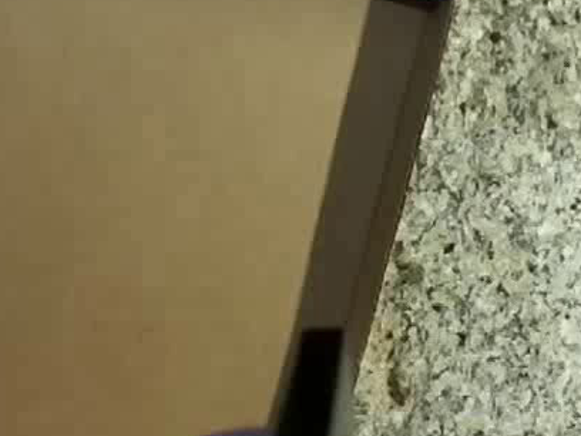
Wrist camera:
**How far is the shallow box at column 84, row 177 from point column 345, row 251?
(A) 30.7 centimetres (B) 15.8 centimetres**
B

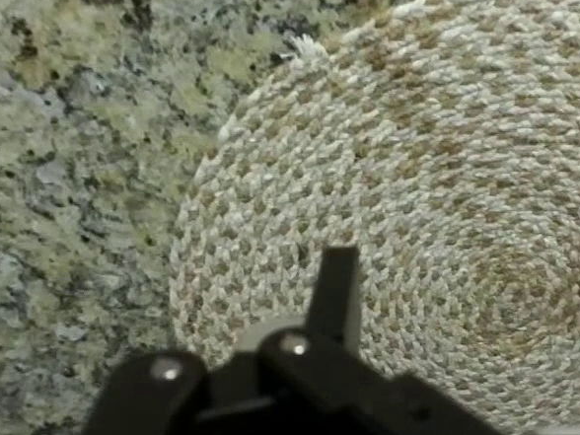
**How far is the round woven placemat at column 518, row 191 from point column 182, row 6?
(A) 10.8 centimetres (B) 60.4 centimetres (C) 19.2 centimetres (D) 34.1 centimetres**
C

